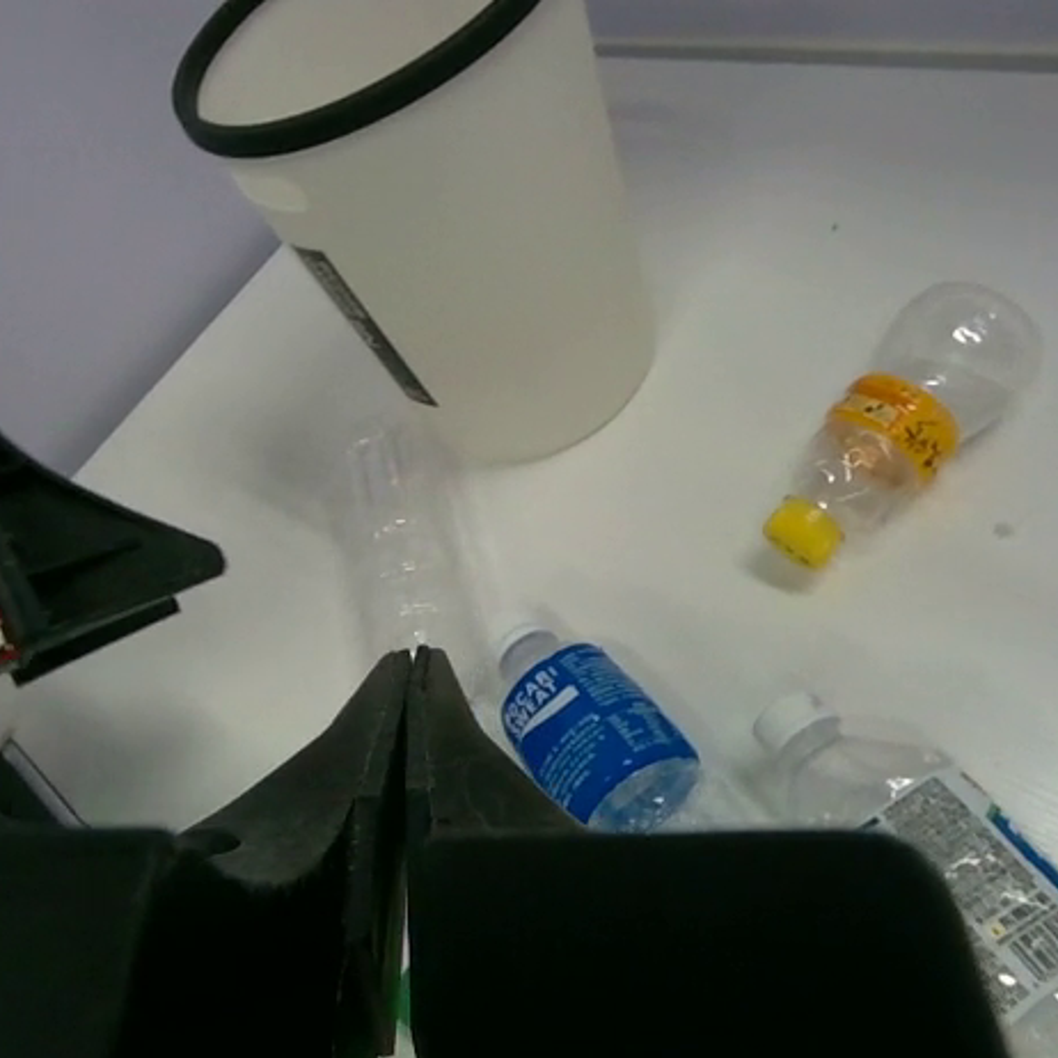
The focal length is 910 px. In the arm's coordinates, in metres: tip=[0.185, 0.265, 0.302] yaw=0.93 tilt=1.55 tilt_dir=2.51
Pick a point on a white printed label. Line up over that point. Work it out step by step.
White printed label: pixel (958, 837)
Where the gripper would land: (722, 1015)
Error right in the image ≈ 0.095 m
Error up in the image ≈ 0.035 m
Image right, in the arm's axes = (cos(yaw), sin(yaw)) = (cos(0.93), sin(0.93)) = (0.598, 0.802)
Image up, in the arm's axes = (-sin(yaw), cos(yaw)) = (-0.802, 0.598)
Move = error right × image right + error up × image up = 0.095 × (0.598, 0.802) + 0.035 × (-0.802, 0.598) = (0.029, 0.097) m
New position = tip + move = (0.185, 0.265) + (0.029, 0.097) = (0.214, 0.362) m
Length of the move = √(0.029² + 0.097²) = 0.101 m
Lined up already (within 0.02 m)? 0.101 ≥ 0.02, so no
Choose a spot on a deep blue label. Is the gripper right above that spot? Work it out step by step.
Deep blue label: pixel (598, 733)
Where the gripper would land: (722, 1015)
Error right in the image ≈ -0.019 m
Error up in the image ≈ 0.093 m
Image right, in the arm's axes = (cos(yaw), sin(yaw)) = (cos(0.93), sin(0.93)) = (0.598, 0.802)
Image up, in the arm's axes = (-sin(yaw), cos(yaw)) = (-0.802, 0.598)
Move = error right × image right + error up × image up = -0.019 × (0.598, 0.802) + 0.093 × (-0.802, 0.598) = (-0.086, 0.040) m
New position = tip + move = (0.185, 0.265) + (-0.086, 0.040) = (0.099, 0.305) m
Length of the move = √((-0.086)² + 0.040²) = 0.095 m
Lined up (within 0.02 m)? 0.095 ≥ 0.02, so no
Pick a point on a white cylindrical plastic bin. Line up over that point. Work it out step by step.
White cylindrical plastic bin: pixel (488, 253)
Where the gripper would land: (722, 1015)
Error right in the image ≈ -0.020 m
Error up in the image ≈ 0.284 m
Image right, in the arm's axes = (cos(yaw), sin(yaw)) = (cos(0.93), sin(0.93)) = (0.598, 0.802)
Image up, in the arm's axes = (-sin(yaw), cos(yaw)) = (-0.802, 0.598)
Move = error right × image right + error up × image up = -0.020 × (0.598, 0.802) + 0.284 × (-0.802, 0.598) = (-0.240, 0.154) m
New position = tip + move = (0.185, 0.265) + (-0.240, 0.154) = (-0.055, 0.419) m
Length of the move = √((-0.240)² + 0.154²) = 0.285 m
Lined up already (within 0.02 m)? 0.285 ≥ 0.02, so no
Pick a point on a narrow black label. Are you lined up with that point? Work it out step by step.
Narrow black label: pixel (358, 321)
Where the gripper would land: (722, 1015)
Error right in the image ≈ -0.103 m
Error up in the image ≈ 0.312 m
Image right, in the arm's axes = (cos(yaw), sin(yaw)) = (cos(0.93), sin(0.93)) = (0.598, 0.802)
Image up, in the arm's axes = (-sin(yaw), cos(yaw)) = (-0.802, 0.598)
Move = error right × image right + error up × image up = -0.103 × (0.598, 0.802) + 0.312 × (-0.802, 0.598) = (-0.312, 0.104) m
New position = tip + move = (0.185, 0.265) + (-0.312, 0.104) = (-0.127, 0.369) m
Length of the move = √((-0.312)² + 0.104²) = 0.329 m
Lined up (within 0.02 m)? 0.329 ≥ 0.02, so no
